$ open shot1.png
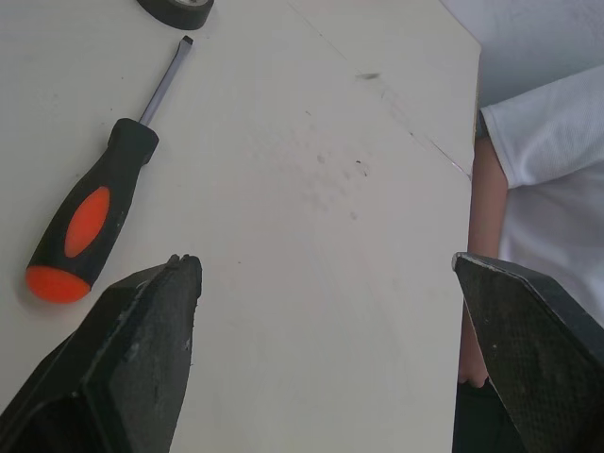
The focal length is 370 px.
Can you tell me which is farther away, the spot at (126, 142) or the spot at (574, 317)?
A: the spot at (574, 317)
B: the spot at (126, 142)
B
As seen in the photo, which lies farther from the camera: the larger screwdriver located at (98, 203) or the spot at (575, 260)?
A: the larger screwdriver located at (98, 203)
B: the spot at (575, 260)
B
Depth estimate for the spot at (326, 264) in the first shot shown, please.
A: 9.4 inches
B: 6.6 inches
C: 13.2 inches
A
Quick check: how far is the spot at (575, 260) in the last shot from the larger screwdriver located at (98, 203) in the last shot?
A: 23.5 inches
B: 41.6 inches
A
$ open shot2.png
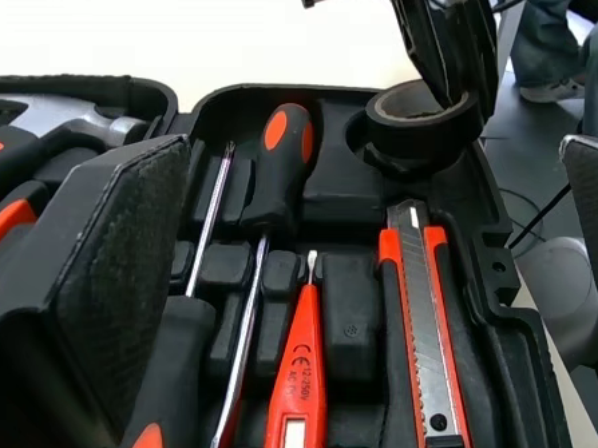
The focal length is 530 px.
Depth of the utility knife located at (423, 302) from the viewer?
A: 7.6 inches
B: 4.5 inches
A
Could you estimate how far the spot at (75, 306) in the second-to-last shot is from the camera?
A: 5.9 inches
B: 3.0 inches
A
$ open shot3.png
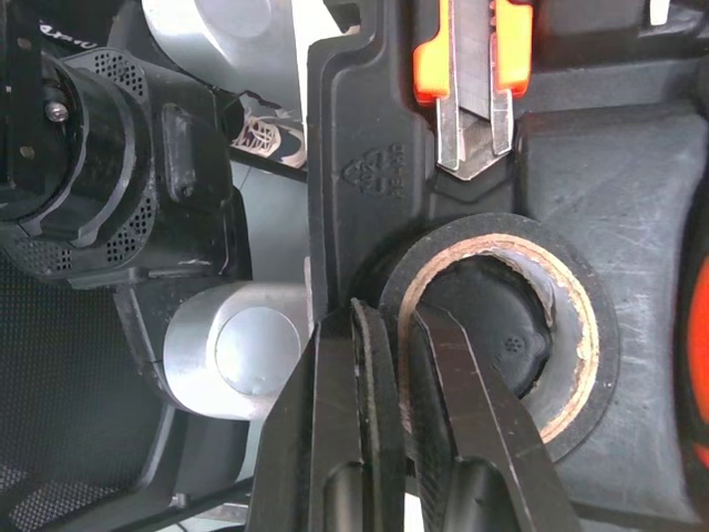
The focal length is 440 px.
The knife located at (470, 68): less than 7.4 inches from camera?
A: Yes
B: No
A
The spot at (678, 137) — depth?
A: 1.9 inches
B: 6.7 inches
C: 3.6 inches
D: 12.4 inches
C
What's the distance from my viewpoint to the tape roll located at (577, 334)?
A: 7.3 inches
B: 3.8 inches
B
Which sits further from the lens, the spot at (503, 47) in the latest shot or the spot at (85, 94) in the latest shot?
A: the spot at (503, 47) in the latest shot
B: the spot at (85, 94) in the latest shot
B
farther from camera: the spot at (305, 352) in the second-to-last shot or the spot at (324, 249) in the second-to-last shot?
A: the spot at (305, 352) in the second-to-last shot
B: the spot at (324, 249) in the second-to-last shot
B
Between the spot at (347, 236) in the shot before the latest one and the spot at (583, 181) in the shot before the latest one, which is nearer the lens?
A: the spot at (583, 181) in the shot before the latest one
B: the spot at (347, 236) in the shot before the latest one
A
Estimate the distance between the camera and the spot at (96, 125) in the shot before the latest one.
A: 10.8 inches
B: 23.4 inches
A
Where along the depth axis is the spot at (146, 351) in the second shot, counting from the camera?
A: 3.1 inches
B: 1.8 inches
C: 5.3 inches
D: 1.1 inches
A
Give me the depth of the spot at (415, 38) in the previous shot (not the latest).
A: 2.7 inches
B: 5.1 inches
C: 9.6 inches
C
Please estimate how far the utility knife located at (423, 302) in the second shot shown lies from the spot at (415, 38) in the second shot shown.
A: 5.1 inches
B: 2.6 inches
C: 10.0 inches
A
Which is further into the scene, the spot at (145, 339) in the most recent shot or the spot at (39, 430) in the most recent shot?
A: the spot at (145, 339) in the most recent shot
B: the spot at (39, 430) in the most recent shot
B
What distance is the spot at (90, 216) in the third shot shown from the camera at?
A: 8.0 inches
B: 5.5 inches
A
